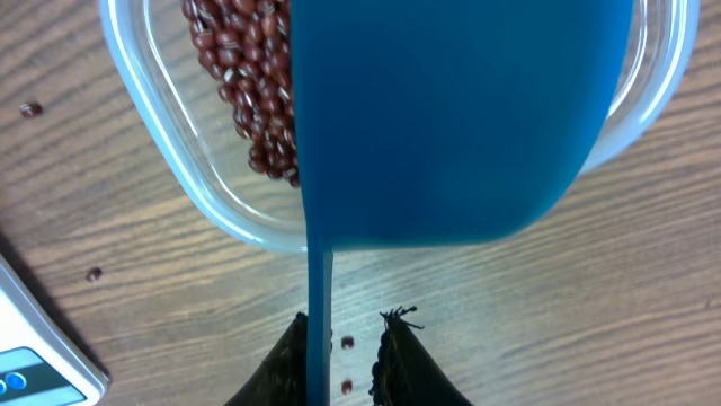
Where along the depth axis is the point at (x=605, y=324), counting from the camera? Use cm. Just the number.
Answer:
23.2
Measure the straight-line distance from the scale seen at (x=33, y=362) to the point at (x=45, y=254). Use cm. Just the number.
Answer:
6.5
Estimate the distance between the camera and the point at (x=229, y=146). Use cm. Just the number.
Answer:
18.6
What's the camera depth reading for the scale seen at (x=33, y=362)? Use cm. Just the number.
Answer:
21.2
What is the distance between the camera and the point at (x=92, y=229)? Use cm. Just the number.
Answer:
20.2
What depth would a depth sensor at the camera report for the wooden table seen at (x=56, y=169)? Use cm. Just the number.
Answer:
18.9
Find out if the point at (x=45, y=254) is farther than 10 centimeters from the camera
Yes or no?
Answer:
yes
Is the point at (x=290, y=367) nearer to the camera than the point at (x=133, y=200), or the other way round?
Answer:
point at (x=290, y=367)
